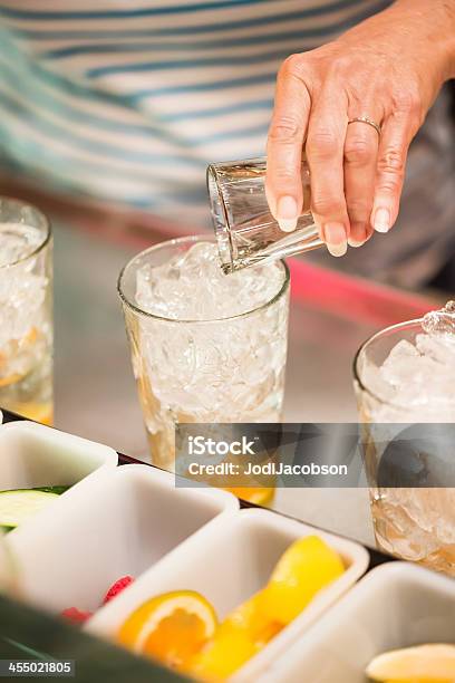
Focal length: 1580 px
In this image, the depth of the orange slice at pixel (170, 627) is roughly 65.9 cm.
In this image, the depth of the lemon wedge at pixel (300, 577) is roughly 67.8 cm.
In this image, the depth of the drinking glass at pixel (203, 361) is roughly 83.0 cm.
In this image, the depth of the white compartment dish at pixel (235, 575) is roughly 71.3 cm.
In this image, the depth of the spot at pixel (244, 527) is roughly 71.2 cm.
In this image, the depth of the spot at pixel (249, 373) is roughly 84.4 cm.
